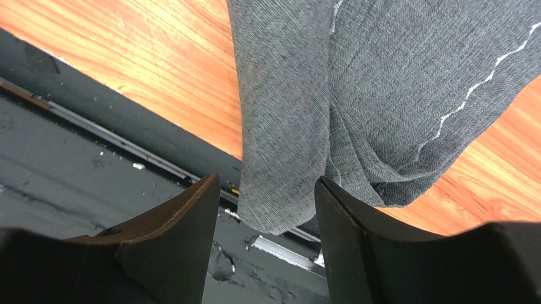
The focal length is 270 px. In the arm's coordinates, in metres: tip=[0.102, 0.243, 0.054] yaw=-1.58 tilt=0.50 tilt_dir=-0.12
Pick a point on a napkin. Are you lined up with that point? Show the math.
Napkin: pixel (282, 158)
Where the gripper would land: (265, 176)
Gap right in the picture ≈ 0.010 m
Gap up in the picture ≈ 0.011 m
Picture right, in the arm's axes = (cos(yaw), sin(yaw)) = (cos(-1.58), sin(-1.58)) = (-0.009, -1.000)
Picture up, in the arm's axes = (-sin(yaw), cos(yaw)) = (1.000, -0.009)
Move = gap right · picture right + gap up · picture up = 0.010 · (-0.009, -1.000) + 0.011 · (1.000, -0.009) = (0.011, -0.010) m
Target = tip + move = (0.102, 0.243) + (0.011, -0.010) = (0.113, 0.233) m
Length of the move = √(0.011² + (-0.010)²) = 0.015 m
Lined up (within 0.02 m)? 0.015 < 0.02, so yes
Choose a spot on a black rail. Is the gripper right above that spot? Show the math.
Black rail: pixel (125, 144)
Where the gripper would land: (265, 176)
Gap right in the picture ≈ -0.100 m
Gap up in the picture ≈ 0.004 m
Picture right, in the arm's axes = (cos(yaw), sin(yaw)) = (cos(-1.58), sin(-1.58)) = (-0.009, -1.000)
Picture up, in the arm's axes = (-sin(yaw), cos(yaw)) = (1.000, -0.009)
Move = gap right · picture right + gap up · picture up = -0.100 · (-0.009, -1.000) + 0.004 · (1.000, -0.009) = (0.005, 0.100) m
Target = tip + move = (0.102, 0.243) + (0.005, 0.100) = (0.107, 0.343) m
Length of the move = √(0.005² + 0.100²) = 0.100 m
Lined up (within 0.02 m)? 0.100 ≥ 0.02, so no
